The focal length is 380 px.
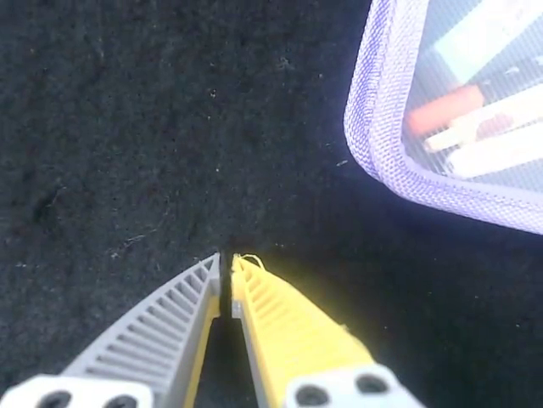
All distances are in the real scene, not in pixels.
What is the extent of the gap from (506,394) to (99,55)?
194 millimetres

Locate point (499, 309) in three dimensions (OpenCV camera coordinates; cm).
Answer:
(8.7, 4.1, 14.2)

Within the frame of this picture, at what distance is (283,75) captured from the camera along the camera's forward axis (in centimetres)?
14.4

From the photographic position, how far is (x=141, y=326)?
0.326ft

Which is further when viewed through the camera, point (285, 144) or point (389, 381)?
point (285, 144)

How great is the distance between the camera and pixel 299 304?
0.108 metres

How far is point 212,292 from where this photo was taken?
4.80 inches

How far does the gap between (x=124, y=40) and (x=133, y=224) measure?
0.223 feet

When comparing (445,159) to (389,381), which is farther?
(445,159)

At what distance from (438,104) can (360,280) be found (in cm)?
6.9

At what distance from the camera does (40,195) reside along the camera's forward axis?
0.138 meters

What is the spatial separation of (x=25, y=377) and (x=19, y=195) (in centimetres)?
6.4

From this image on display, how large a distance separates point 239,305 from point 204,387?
0.040 m

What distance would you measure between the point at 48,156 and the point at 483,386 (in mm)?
177

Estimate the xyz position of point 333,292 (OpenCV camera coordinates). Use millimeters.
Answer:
(26, 34, 140)

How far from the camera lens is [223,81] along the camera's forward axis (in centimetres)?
14.3

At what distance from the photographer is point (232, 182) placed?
141mm

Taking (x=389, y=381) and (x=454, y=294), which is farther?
(x=454, y=294)

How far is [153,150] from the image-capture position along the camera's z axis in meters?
0.141

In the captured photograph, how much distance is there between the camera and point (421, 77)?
0.139 metres

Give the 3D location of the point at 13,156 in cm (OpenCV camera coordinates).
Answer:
(-8.9, -1.5, 13.9)
